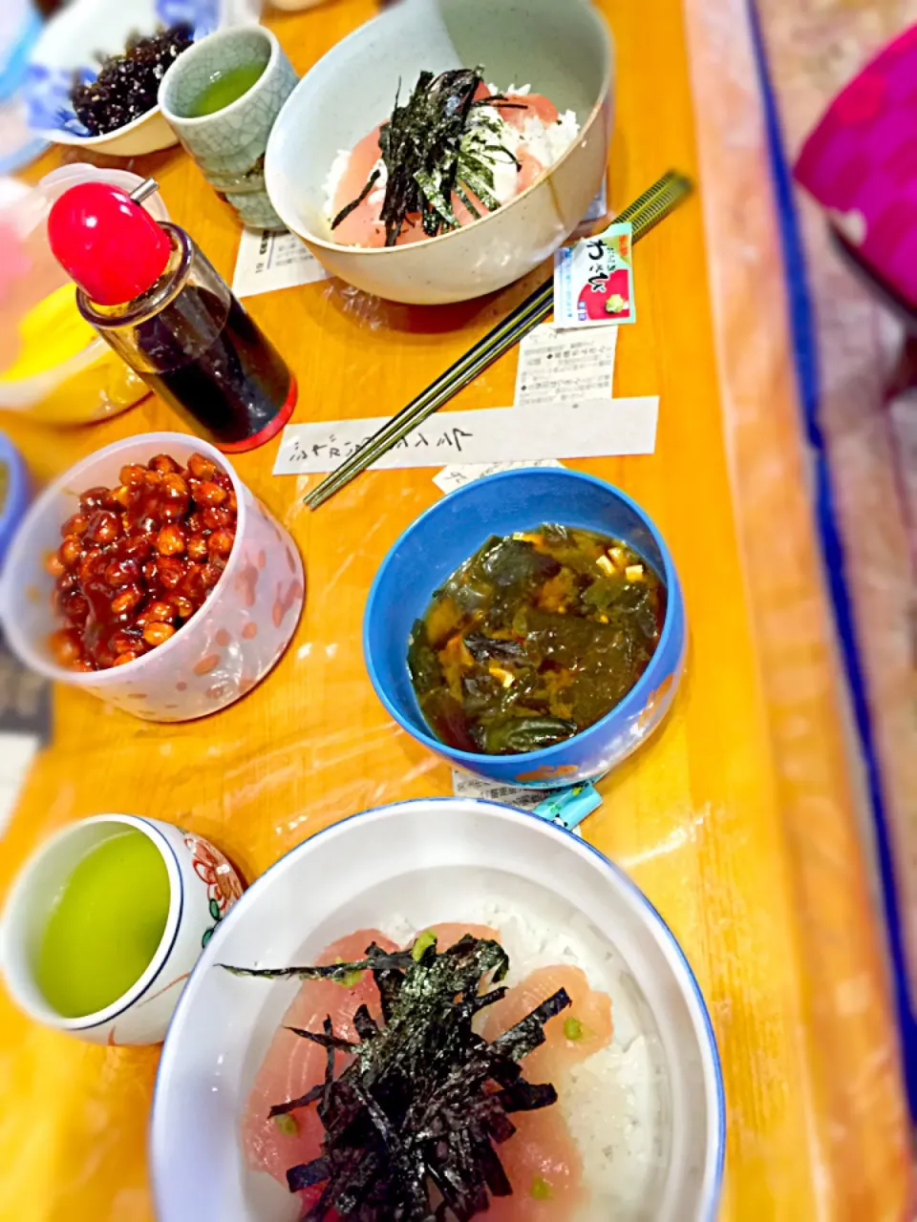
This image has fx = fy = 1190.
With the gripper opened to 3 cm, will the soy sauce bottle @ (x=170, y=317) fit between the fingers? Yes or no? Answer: no
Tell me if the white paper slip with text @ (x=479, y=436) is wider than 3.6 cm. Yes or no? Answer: no
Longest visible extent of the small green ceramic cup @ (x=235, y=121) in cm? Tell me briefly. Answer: Around 8.8 cm long.
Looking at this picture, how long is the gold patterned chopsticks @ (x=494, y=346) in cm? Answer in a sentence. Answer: It measures roughly 20.5 cm.
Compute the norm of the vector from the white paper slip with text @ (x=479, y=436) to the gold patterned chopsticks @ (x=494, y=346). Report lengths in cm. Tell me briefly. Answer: Roughly 4.0 cm.
